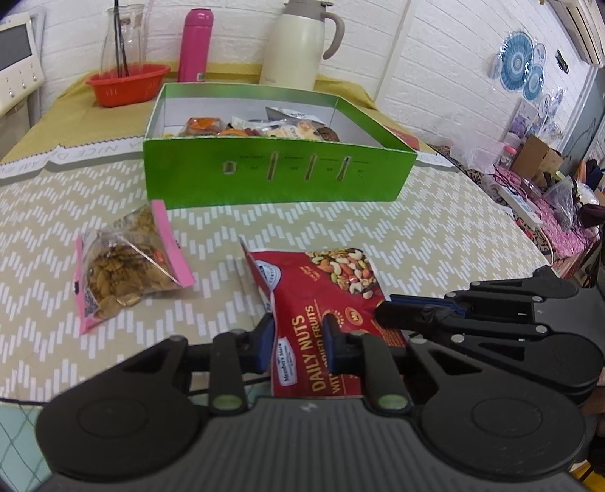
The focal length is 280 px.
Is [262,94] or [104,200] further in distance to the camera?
[262,94]

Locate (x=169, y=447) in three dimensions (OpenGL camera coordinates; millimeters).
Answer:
(-28, -38, -40)

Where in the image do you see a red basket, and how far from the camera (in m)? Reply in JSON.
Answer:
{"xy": [126, 83], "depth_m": 0.353}

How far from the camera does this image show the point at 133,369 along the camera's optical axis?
0.225 feet

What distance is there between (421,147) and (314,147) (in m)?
0.430

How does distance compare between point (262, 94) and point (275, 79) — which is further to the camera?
point (275, 79)

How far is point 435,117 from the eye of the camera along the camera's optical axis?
2.943 ft

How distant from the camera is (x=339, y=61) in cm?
64.6

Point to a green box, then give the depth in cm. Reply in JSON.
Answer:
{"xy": [276, 178], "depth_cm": 24.7}

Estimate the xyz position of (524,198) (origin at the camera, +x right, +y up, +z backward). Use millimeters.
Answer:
(868, 215, -897)

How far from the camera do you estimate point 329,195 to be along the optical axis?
0.941 feet

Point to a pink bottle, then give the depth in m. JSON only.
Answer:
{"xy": [194, 45], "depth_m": 0.426}

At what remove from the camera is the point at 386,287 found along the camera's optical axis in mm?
226

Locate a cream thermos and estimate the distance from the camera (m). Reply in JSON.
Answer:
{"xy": [300, 43], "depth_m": 0.482}

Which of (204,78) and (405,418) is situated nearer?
(405,418)

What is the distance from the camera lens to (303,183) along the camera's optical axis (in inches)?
10.38

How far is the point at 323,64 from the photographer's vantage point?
63.9 centimetres

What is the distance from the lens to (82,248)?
0.478 feet

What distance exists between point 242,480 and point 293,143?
0.230 metres

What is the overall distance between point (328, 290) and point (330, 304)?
0.010 m

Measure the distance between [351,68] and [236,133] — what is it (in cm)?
59.4
